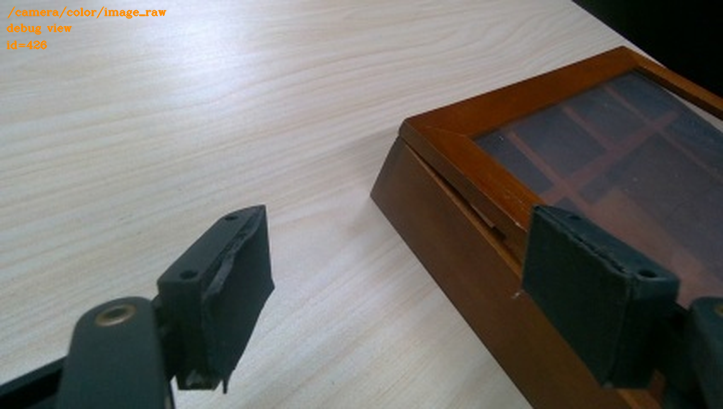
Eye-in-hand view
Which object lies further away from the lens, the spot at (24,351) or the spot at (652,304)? The spot at (24,351)
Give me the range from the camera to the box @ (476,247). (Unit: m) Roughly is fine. About 0.17 meters
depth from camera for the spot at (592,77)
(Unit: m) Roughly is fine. About 0.26 meters
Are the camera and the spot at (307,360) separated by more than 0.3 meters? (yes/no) No
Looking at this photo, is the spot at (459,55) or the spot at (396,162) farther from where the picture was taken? The spot at (459,55)
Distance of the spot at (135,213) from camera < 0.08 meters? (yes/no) No
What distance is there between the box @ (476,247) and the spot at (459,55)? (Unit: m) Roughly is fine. About 0.25 meters
